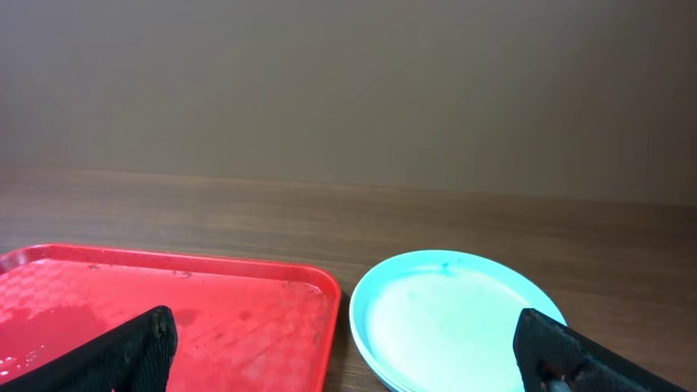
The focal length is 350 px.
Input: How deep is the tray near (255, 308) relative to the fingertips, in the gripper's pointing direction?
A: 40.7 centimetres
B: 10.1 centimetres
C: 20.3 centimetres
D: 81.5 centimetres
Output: C
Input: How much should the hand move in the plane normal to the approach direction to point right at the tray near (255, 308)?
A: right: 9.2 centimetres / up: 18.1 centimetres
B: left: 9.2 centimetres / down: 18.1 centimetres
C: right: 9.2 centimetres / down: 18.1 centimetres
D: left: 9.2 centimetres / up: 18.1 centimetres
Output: B
